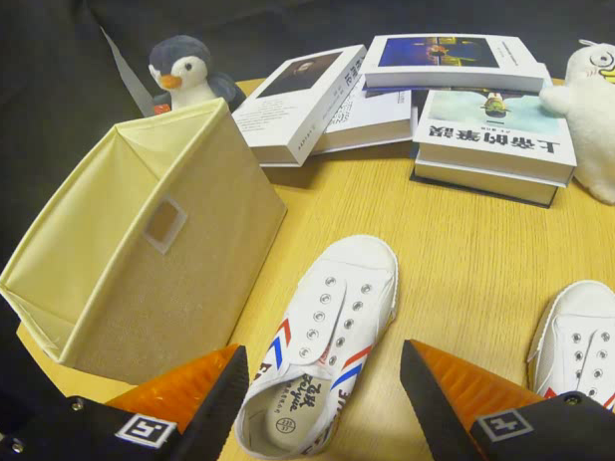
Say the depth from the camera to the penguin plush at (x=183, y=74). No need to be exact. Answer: 41cm.
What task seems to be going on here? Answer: The gripper seems to be reaching for a shoe on the table, perhaps to pick it up.
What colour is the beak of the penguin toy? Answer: The penguin toy's beak is orange.
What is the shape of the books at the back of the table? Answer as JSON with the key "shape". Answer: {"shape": "rectangular"}
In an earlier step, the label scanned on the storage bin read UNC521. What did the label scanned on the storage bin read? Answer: UNC521
